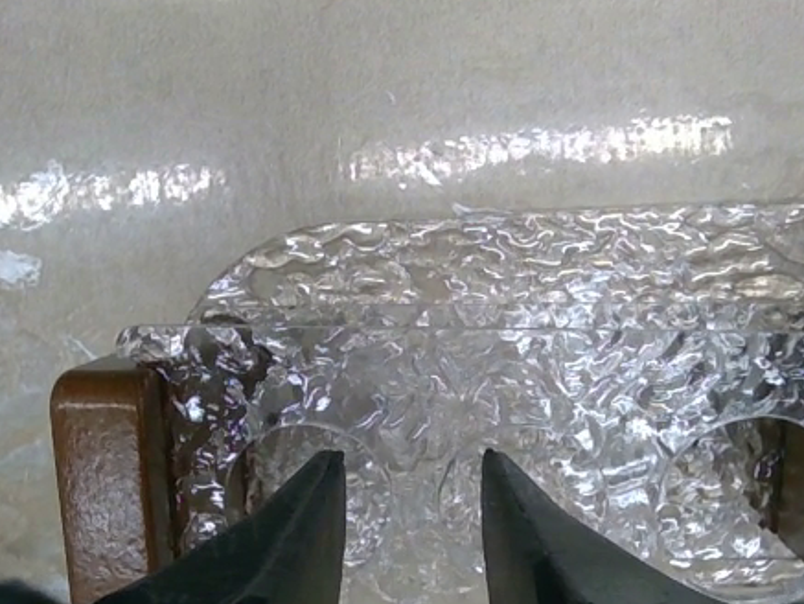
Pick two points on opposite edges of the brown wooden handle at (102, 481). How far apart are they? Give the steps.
True span: about 2.2 cm
Opposite edges: (57, 487), (174, 474)
Apparent span = sqrt((174 - 57)^2 + (487 - 474)^2) = 118 px
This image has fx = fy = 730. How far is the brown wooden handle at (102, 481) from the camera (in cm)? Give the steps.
Depth = focal length * true span / apparent span = 730 * 2.2 / 118 = 13.6 cm
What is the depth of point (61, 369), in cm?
22.1
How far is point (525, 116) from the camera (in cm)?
20.3
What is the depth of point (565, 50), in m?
0.20
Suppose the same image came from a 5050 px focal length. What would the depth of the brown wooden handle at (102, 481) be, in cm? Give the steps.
Depth = focal length * true span / apparent span = 5050 * 2.2 / 118 = 94.2 cm
